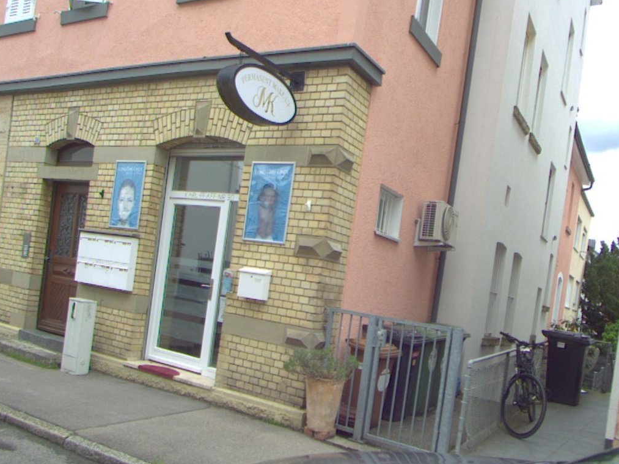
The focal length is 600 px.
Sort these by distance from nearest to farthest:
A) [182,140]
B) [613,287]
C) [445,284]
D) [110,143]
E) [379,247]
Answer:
1. [379,247]
2. [182,140]
3. [110,143]
4. [445,284]
5. [613,287]

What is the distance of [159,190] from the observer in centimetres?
815

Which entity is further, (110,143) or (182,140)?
(110,143)

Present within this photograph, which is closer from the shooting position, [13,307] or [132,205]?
[132,205]

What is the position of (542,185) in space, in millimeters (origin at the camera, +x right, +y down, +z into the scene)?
(5118, -981, 13048)

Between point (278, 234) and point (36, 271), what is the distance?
15.6ft

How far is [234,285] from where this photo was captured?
7.00 metres

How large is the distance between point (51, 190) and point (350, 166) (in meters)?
5.35

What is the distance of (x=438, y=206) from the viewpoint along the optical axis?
27.0 ft

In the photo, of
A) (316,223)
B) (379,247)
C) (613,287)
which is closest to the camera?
(316,223)

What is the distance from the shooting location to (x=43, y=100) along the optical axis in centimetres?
979

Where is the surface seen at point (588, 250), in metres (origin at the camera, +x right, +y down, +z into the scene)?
(15.69, 0.94, 32.92)

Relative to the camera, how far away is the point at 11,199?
392 inches

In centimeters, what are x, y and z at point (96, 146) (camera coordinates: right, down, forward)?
(-293, -111, 882)

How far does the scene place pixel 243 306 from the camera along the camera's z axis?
6.86 metres

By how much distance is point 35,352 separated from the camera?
8.55 meters

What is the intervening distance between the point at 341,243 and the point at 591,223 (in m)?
30.6

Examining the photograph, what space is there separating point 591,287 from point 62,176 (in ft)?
97.7

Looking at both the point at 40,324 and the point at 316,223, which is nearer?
the point at 316,223

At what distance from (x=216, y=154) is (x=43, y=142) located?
11.3 ft

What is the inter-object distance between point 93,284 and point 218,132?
8.98ft

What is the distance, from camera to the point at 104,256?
8290mm

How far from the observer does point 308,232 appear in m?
6.46
